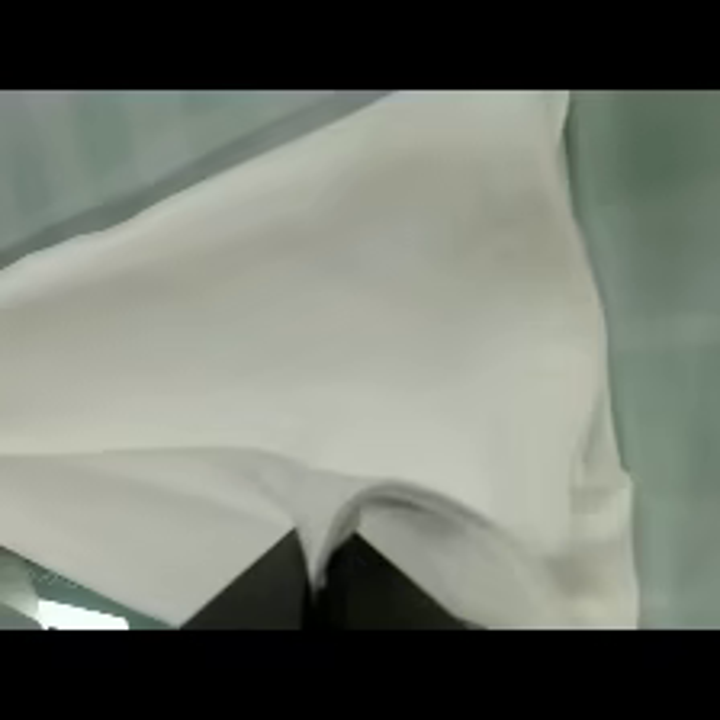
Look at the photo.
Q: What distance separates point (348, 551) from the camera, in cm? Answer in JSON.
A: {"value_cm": 17.2}
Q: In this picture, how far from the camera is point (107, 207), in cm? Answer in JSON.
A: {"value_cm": 32.9}
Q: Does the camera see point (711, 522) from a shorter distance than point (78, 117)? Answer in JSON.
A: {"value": true}
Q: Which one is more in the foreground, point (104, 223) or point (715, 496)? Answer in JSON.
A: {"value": "point (715, 496)"}
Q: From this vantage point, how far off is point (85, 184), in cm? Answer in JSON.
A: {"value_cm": 33.8}
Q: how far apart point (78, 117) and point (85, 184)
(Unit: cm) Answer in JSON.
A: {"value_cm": 2.9}
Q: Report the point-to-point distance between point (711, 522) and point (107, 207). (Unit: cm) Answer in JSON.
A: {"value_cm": 26.6}
